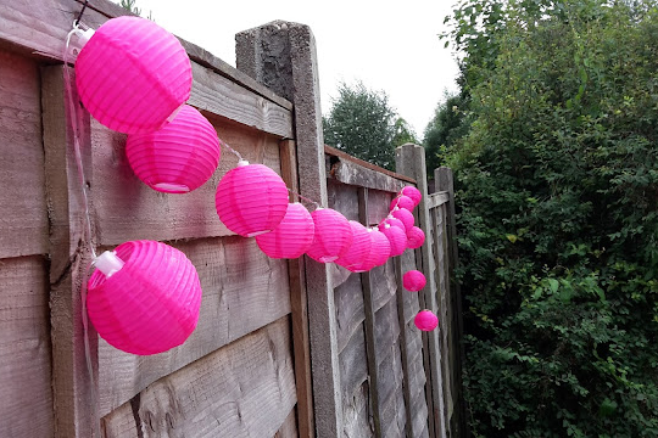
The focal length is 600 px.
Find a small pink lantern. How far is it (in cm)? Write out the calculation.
Pixel: (133, 74)
Edges: (96, 31), (168, 118)
Size in the image = √((168 − 96)² + (118 − 31)²) = 113 px
Real size ≈ 7.3 cm
Distance = focal length × real size / size in the image = 600 × 7.3 / 113 = 38.8 cm
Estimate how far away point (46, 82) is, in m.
0.39
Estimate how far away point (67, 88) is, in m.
0.39
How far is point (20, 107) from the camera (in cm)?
36.8
